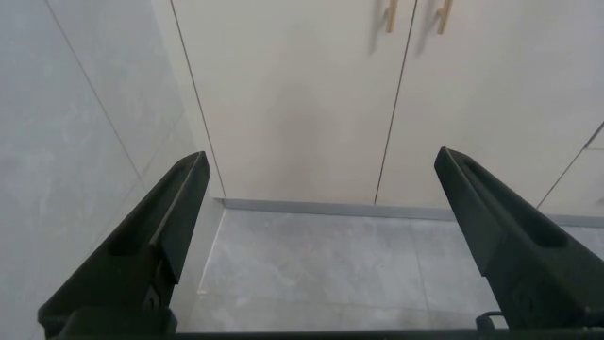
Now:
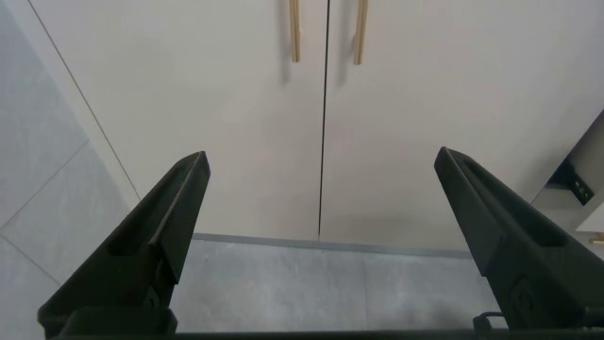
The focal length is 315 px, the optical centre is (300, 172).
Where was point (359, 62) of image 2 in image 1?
[441, 32]
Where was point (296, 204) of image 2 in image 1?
[361, 167]
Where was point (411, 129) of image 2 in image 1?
[473, 92]
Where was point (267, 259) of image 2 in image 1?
[322, 225]
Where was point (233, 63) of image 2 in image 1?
[331, 34]
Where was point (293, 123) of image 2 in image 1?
[373, 88]
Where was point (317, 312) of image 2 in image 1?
[374, 268]
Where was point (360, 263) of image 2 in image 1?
[407, 228]
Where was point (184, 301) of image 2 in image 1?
[252, 262]
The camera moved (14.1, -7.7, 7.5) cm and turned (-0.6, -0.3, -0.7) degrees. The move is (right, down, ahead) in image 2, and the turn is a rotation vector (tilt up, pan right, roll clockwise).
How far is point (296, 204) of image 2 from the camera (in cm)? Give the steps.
In image 1: (361, 167)
Lens distortion: small
With the camera's turn undone = (361, 167) rotated by (0.6, 0.3, 0.7) degrees = (363, 164)
Disparity in x = 363 − 296 = 67 px
Pixels from centre = 363 − 300 = 63 px
Depth = (focal length × move right − pixels from centre × move ahead) / disparity = (315 × 14.1 − 63 × 7.5) / 67 = (4441.5 − 472.5) / 67 = 3969 / 67 = 59.2 cm
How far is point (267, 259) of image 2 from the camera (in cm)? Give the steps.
In image 1: (322, 225)
Lens distortion: small
With the camera's turn undone = (322, 225) rotated by (0.6, 0.3, 0.7) degrees = (323, 222)
Disparity in x = 323 − 267 = 56 px
Pixels from centre = 323 − 300 = 23 px
Depth = (focal length × move right − pixels from centre × move ahead) / disparity = (315 × 14.1 − 23 × 7.5) / 56 = (4441.5 − 172.5) / 56 = 4269 / 56 = 76.2 cm
